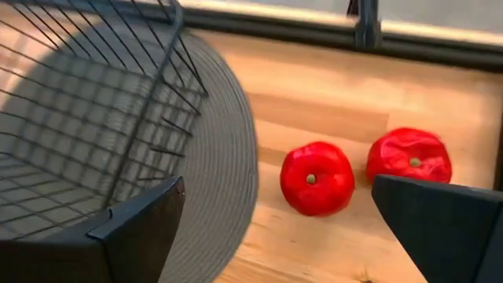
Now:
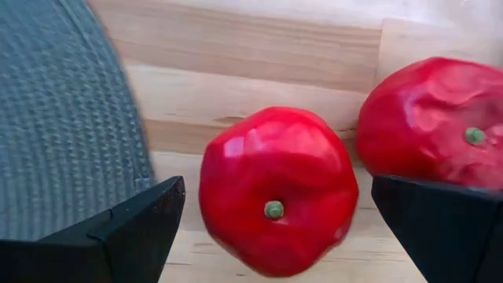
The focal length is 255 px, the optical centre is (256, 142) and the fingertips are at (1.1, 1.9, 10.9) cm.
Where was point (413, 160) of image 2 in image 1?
[381, 171]
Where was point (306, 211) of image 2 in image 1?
[325, 181]
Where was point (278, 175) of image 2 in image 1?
[314, 163]
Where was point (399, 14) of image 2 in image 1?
[400, 107]
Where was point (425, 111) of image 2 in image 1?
[389, 148]
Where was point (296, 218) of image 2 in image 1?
[321, 184]
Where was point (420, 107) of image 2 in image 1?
[387, 146]
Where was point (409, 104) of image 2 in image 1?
[382, 145]
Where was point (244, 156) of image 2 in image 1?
[300, 156]
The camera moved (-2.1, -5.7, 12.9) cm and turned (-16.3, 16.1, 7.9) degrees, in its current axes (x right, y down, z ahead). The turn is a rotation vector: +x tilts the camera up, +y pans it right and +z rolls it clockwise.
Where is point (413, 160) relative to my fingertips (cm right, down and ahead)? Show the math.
Match in image 1: (381, 171)
Lens distortion: small
With the camera's turn undone = (381, 171) rotated by (16.3, -16.1, -7.9) degrees = (300, 87)
Parallax in x = 300 - 413 = -113 px
Pixels from centre = 300 - 256 = 44 px
Depth = (focal length * move right - pixels from centre * move ahead) / parallax = (255 * (-2.1) - 44 * 12.9) / (-113) = (-535.5 - 567.6) / (-113) = -1103.1 / (-113) = 9.8 cm
Right of the camera = (x - centre x) * depth / focal length = (413 - 256) * 9.8 / 255 = 6.0 cm
Down from the camera = (y - centre y) * depth / focal length = (160 - 142) * 9.8 / 255 = 0.7 cm
From the fingertips = (right, down, depth) - fingertips = (6.0, 0.7, 9.8) - (1.1, 1.9, 10.9) = (4.9, -1.2, -1.1) cm
Would the fingertips close on that exact spot? maybe
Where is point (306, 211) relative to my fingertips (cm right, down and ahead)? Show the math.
Match in image 1: (325, 181)
Lens distortion: small
With the camera's turn undone = (325, 181) rotated by (16.3, -16.1, -7.9) degrees = (251, 103)
Parallax in y = 103 - 211 = -108 px
Pixels from centre = 103 - 142 = -39 px
Depth = (focal length * move down - pixels from centre * move ahead) / parallax = (255 * (-5.7) - (-39) * 12.9) / (-108) = (-1453.5 - (-503.1)) / (-108) = -950.4 / (-108) = 8.8 cm
Right of the camera = (x - centre x) * depth / focal length = (306 - 256) * 8.8 / 255 = 1.7 cm
Down from the camera = (y - centre y) * depth / focal length = (211 - 142) * 8.8 / 255 = 2.4 cm
From the fingertips = (right, down, depth) - fingertips = (1.7, 2.4, 8.8) - (1.1, 1.9, 10.9) = (0.6, 0.5, -2.1) cm
Would the fingertips close on that exact spot? yes
